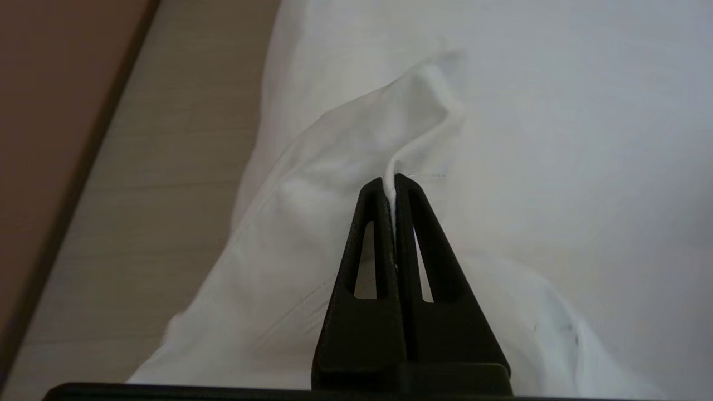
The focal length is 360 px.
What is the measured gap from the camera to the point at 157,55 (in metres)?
1.325

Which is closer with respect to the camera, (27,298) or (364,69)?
(364,69)

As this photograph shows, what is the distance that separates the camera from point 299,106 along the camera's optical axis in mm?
325

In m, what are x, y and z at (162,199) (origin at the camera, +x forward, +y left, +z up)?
(0.997, 0.535, 0.016)

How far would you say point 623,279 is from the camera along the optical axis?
0.205m

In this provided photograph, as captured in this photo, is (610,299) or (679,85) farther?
(679,85)

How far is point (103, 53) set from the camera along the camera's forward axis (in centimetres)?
113.0

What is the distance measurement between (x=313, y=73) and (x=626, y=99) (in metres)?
0.258

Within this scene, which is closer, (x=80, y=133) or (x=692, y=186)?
(x=692, y=186)

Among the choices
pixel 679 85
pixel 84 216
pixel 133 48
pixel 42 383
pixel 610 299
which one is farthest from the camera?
pixel 133 48

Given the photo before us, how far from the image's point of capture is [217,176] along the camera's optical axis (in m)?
1.026

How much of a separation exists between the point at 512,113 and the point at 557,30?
0.113 m

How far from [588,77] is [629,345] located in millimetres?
206

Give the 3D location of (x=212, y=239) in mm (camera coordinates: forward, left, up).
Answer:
(921, 366, -87)

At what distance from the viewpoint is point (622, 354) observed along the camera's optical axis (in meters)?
0.184

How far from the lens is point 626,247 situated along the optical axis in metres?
0.216

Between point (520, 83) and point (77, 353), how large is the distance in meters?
0.991

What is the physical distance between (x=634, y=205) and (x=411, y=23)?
23.3 centimetres

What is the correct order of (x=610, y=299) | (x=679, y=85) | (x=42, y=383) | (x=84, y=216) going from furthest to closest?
(x=84, y=216)
(x=42, y=383)
(x=679, y=85)
(x=610, y=299)

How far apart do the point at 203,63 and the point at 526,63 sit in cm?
126.5

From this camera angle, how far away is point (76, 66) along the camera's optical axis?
1.020 metres

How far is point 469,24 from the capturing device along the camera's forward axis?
0.324 meters

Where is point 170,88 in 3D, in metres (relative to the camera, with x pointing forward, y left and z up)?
(1.231, 0.633, 0.395)
